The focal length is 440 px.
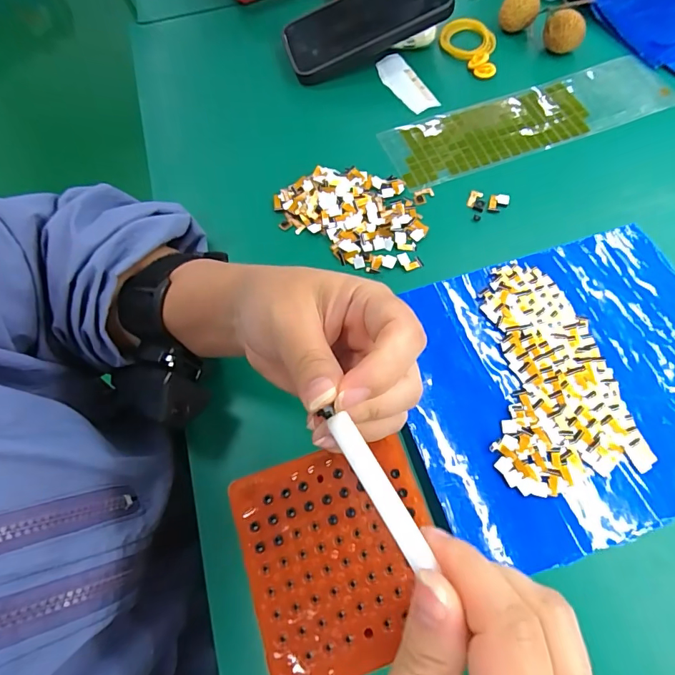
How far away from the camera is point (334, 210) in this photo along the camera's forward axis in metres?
0.353

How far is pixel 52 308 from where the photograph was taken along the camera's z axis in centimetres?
26.3

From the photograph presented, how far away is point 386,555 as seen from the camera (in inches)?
7.60

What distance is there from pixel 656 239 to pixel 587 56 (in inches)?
8.44

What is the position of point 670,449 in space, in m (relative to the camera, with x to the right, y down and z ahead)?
(0.208, 0.070, 0.272)

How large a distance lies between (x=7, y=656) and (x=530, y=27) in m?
0.599

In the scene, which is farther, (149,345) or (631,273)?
(631,273)

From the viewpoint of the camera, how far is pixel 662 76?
1.330ft

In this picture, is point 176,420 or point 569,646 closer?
point 569,646

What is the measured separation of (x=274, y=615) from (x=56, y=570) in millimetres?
105

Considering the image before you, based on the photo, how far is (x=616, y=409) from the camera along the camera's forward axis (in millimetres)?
282

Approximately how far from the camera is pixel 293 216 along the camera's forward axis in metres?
0.354

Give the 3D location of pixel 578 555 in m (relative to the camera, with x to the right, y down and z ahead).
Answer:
(0.139, 0.125, 0.251)

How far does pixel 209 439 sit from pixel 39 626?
12.0cm

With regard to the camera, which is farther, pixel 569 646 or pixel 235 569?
pixel 235 569

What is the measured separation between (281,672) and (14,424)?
170 millimetres

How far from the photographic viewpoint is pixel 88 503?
22.6 centimetres

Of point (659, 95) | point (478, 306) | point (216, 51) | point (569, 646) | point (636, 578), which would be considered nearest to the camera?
point (569, 646)

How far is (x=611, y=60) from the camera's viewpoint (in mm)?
417

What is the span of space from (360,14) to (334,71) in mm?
65

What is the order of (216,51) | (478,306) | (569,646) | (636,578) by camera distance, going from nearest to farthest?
(569,646) → (636,578) → (478,306) → (216,51)

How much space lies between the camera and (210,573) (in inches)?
10.18

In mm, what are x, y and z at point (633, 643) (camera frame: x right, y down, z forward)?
(158, 163, 234)
